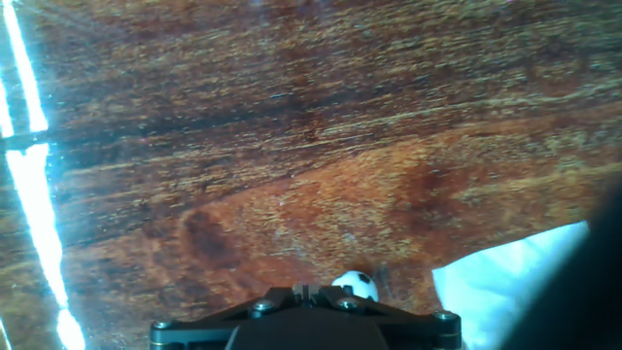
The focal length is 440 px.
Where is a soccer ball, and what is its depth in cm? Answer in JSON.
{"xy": [353, 280], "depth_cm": 31.7}
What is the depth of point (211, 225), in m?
0.339
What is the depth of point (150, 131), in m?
0.330
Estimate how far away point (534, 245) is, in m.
0.350
